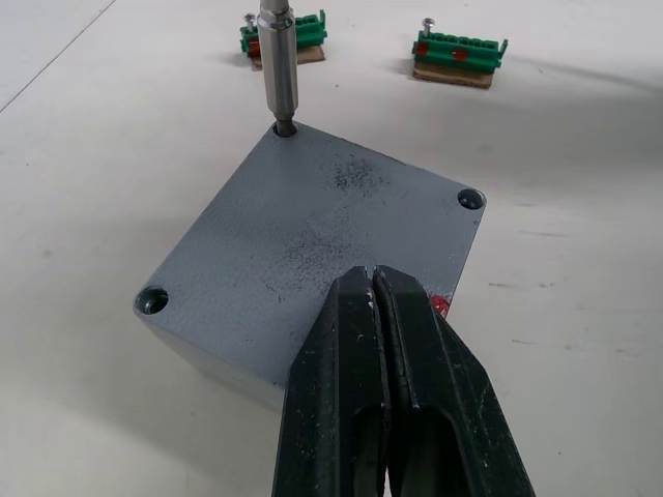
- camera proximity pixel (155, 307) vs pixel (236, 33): Pixel (155, 307)
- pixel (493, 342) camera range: 158 mm
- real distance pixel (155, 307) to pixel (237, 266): 22 mm
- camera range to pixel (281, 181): 120 mm
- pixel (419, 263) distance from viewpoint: 109 mm
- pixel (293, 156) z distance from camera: 127 mm
